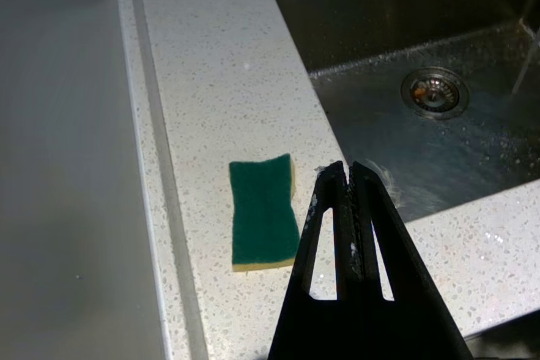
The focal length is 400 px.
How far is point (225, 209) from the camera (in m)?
0.350
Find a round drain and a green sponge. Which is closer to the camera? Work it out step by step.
Round drain: at (433, 90), depth: about 70.8 cm
Green sponge: at (265, 233), depth: about 32.8 cm
Compare the depths: 32.8 < 70.8
Closer to the camera: green sponge
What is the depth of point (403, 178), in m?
0.617
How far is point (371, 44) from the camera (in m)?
0.701
